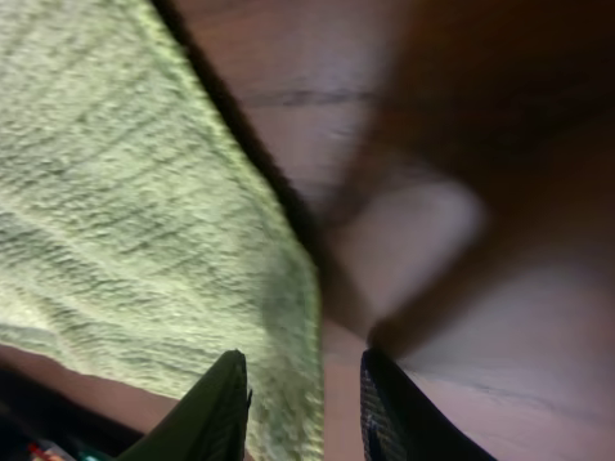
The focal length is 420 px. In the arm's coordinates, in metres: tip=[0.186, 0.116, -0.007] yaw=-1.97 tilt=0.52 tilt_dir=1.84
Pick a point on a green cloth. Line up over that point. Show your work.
Green cloth: at (93, 237)
Spot straight below the gripper: (300, 376)
Gap right in the picture ~ -0.063 m
Gap up in the picture ~ 0.013 m
Picture right, in the arm's axes = (cos(yaw), sin(yaw)) = (cos(-1.97), sin(-1.97)) = (-0.389, -0.921)
Picture up, in the arm's axes = (-sin(yaw), cos(yaw)) = (0.921, -0.389)
Move = gap right * picture right + gap up * picture up = -0.063 * (-0.389, -0.921) + 0.013 * (0.921, -0.389) = (0.036, 0.053) m
New position = tip + move = (0.186, 0.116) + (0.036, 0.053) = (0.222, 0.169) m
Distance to move = sqrt(0.036**2 + 0.053**2) = 0.064 m
Lined up to begin with (within 0.02 m)? 0.064 >= 0.02, so no
